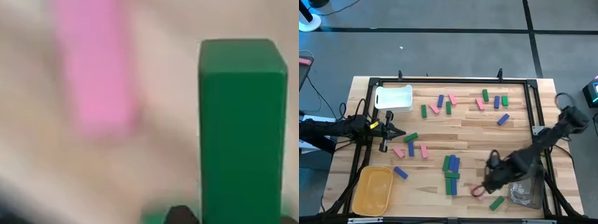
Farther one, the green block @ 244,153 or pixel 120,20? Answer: Pixel 120,20.
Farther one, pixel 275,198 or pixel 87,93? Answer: Pixel 87,93.
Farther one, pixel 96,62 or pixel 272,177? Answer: Pixel 96,62.
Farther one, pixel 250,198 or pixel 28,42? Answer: Pixel 28,42.
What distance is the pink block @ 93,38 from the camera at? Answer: 20.6cm.
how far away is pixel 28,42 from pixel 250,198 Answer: 17.3cm.
